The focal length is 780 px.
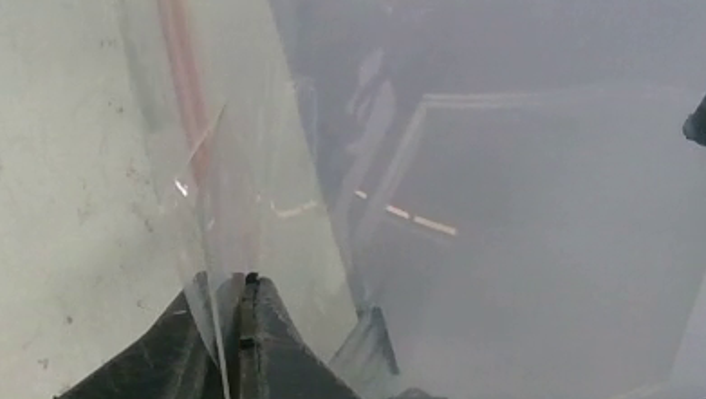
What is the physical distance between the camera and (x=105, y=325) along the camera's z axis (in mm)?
520

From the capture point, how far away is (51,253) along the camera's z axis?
484 mm

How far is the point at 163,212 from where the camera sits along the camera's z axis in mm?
617

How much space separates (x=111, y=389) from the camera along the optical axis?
8.6 centimetres

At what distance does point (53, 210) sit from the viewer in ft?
1.62

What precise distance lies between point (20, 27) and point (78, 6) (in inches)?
2.94

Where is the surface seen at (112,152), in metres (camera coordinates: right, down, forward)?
(-0.181, -0.035, 0.571)

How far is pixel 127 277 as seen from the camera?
0.56 meters

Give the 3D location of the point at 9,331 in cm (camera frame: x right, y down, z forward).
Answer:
(-20.1, 7.7, 43.7)

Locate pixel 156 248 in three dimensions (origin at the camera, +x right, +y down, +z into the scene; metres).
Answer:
(-0.154, 0.038, 0.596)

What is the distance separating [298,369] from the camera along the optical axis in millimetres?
95

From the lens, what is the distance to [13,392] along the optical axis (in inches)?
16.98

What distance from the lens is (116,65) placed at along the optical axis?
1.966ft
